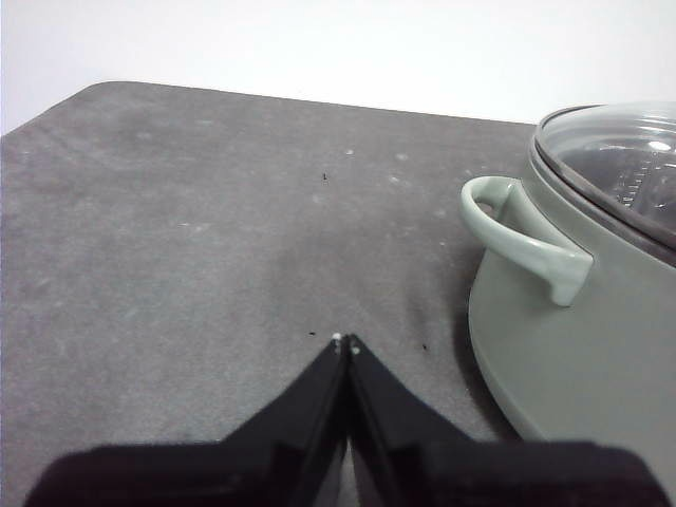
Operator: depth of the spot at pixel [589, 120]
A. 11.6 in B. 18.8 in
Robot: A. 11.6 in
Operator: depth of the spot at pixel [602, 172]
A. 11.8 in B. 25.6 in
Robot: A. 11.8 in
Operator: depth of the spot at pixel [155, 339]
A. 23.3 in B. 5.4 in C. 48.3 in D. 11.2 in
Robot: D. 11.2 in
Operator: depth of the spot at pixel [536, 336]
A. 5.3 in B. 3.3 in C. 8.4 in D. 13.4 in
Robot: C. 8.4 in
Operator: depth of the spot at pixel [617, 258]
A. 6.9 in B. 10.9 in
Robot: A. 6.9 in
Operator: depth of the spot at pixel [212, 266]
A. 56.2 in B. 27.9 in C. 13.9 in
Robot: C. 13.9 in
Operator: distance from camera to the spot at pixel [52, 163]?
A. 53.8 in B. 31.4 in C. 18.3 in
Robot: C. 18.3 in
